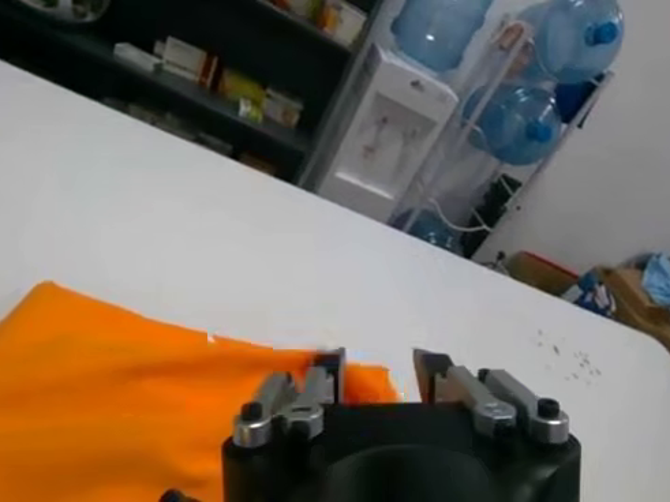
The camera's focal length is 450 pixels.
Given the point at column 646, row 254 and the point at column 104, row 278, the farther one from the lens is the point at column 646, row 254.
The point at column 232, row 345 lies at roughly 0.34 m from the camera.
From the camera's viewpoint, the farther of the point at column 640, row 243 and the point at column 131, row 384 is the point at column 640, row 243.
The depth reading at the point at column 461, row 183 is 2.04 m.
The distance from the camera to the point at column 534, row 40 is 1.45 m.
